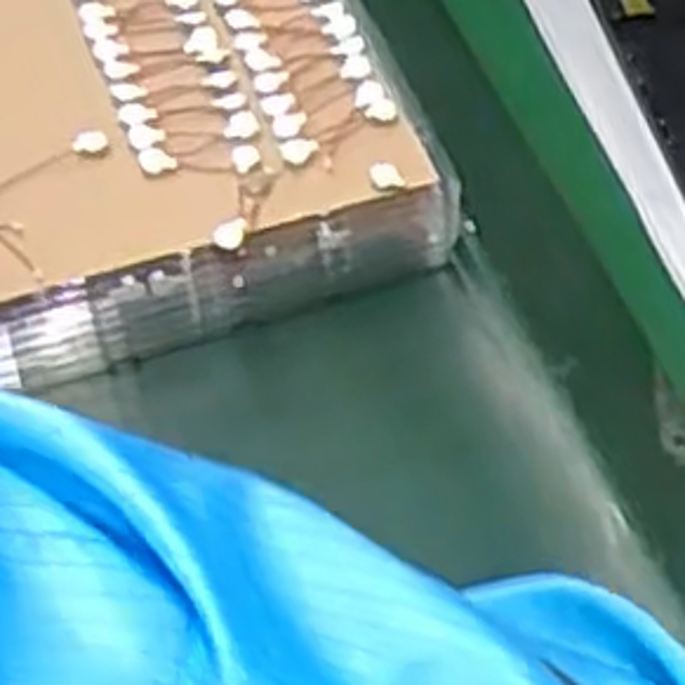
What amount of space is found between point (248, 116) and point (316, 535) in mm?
270

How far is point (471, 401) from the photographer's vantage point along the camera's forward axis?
0.531 metres

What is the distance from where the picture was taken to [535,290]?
1.837 ft

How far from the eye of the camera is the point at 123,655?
292mm

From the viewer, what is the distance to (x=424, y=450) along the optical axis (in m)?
0.528

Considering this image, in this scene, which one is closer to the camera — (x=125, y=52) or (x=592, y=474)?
(x=592, y=474)

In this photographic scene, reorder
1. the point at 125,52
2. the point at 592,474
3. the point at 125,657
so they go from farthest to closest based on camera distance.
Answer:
the point at 125,52 > the point at 592,474 > the point at 125,657

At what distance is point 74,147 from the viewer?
559 millimetres

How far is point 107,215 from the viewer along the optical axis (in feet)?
1.775

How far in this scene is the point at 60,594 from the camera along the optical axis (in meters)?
0.291

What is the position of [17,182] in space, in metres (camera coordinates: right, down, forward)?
(-0.113, -0.056, 0.550)

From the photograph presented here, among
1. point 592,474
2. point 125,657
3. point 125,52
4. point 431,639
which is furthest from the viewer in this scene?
point 125,52

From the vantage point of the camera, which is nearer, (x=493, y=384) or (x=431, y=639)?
(x=431, y=639)

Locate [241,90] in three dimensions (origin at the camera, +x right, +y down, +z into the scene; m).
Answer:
(-0.037, -0.092, 0.572)

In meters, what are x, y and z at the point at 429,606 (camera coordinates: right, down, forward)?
(0.018, 0.056, 0.323)

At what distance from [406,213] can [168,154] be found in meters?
0.087

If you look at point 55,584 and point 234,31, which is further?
point 234,31

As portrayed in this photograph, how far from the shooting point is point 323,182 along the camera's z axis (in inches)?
21.60

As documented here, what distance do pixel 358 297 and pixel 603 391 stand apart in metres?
0.094

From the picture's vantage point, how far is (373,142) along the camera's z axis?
0.557 meters

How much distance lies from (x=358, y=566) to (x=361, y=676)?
0.023 metres

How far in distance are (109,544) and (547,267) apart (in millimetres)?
303
